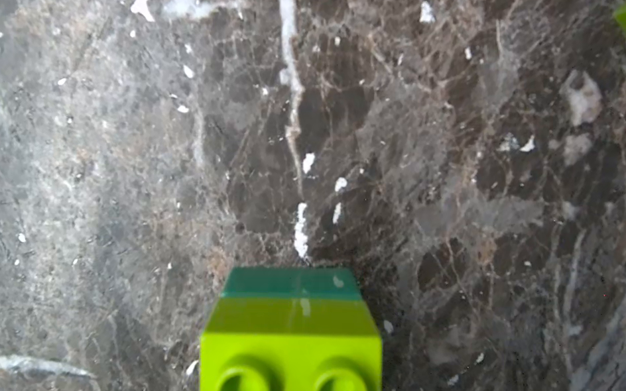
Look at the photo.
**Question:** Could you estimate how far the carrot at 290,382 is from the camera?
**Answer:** ~8 centimetres

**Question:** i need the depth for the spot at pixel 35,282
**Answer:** ~15 centimetres

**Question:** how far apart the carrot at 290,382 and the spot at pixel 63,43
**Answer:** ~13 centimetres

